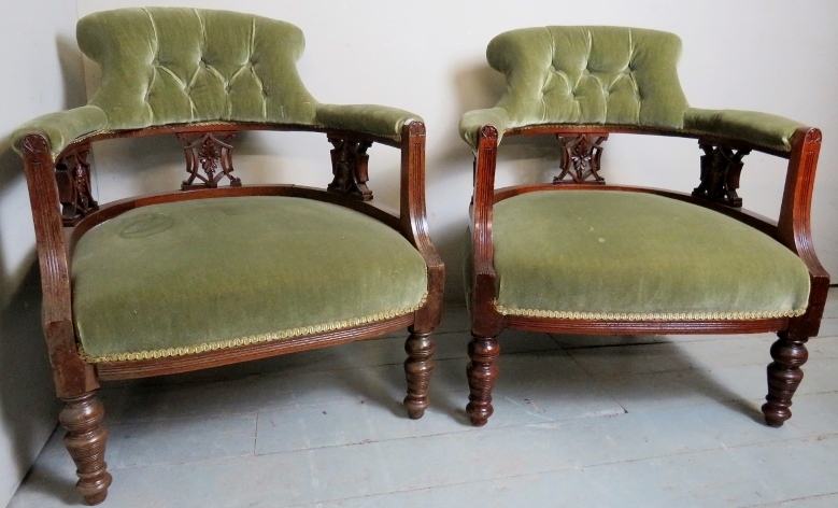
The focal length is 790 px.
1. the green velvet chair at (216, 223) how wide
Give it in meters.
0.65 meters.
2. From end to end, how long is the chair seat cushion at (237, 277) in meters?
0.55 meters.
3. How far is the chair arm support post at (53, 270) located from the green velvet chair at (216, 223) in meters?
0.28 meters.
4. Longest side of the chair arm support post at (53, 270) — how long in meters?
0.39 meters.
